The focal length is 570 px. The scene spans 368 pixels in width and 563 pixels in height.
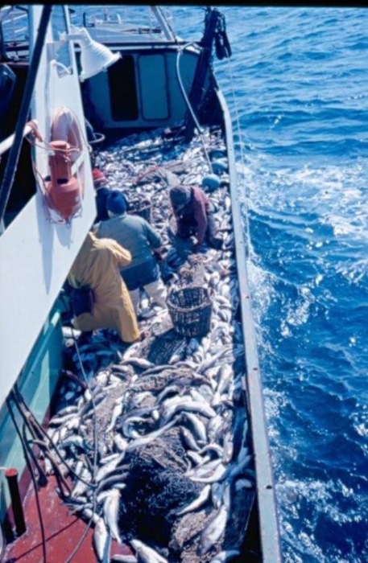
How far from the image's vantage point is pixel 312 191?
54.1 feet

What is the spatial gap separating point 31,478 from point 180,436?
1913 millimetres

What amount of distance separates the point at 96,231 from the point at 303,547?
218 inches

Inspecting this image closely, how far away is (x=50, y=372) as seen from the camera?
25.9 ft

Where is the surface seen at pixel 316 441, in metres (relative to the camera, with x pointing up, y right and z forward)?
(-2.59, 2.14, 9.20)

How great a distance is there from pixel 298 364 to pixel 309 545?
12.4 feet

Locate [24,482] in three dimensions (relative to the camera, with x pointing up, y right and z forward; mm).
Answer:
(-2433, -1923, 6852)

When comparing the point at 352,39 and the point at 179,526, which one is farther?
the point at 352,39

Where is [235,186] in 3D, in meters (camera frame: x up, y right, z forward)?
(2.17, 1.18, 13.00)

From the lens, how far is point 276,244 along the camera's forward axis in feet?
47.5

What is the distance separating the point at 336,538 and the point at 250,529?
7.41 feet

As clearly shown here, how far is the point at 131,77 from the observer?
1786 cm

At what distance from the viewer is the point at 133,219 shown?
9156 mm

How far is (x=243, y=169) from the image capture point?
1875 cm

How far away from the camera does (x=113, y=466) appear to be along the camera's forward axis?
6918mm

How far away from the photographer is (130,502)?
6.41 metres

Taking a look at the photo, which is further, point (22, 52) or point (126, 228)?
point (22, 52)

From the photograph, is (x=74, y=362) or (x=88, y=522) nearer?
(x=88, y=522)

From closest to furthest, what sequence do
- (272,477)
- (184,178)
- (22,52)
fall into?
(272,477) → (22,52) → (184,178)

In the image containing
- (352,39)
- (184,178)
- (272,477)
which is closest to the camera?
(272,477)

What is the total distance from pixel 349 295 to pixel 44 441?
7.68 meters

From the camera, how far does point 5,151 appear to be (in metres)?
5.02

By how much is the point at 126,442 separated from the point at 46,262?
103 inches
